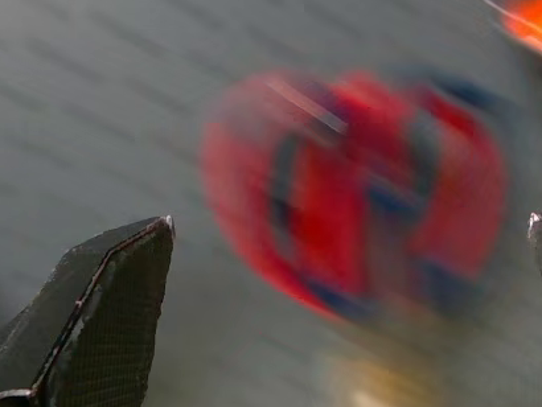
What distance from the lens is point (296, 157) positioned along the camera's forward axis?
0.224m

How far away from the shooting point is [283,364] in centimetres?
25.9

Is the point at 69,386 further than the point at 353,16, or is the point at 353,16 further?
the point at 353,16

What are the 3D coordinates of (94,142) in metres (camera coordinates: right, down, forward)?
(-0.072, -0.025, 0.217)

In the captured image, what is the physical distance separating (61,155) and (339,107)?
117 mm

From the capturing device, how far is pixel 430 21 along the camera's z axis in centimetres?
21.6

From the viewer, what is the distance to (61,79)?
0.209 metres

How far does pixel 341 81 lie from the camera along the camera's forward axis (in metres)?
0.219

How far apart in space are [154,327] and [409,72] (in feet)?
0.550

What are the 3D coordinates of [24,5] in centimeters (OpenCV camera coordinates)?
(-9.3, -7.5, 19.9)

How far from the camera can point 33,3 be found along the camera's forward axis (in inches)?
7.86

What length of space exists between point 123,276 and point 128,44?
0.153 m

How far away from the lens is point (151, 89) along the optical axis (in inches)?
8.43

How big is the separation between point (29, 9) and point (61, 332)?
17.5cm

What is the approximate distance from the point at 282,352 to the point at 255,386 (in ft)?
0.081

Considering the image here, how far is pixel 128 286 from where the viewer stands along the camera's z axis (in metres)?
0.080

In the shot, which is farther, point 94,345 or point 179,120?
point 179,120

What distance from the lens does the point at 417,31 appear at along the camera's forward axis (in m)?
0.217

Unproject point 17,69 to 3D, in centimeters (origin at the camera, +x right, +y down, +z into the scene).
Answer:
(-9.8, -5.2, 20.6)

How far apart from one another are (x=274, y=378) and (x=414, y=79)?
0.159m
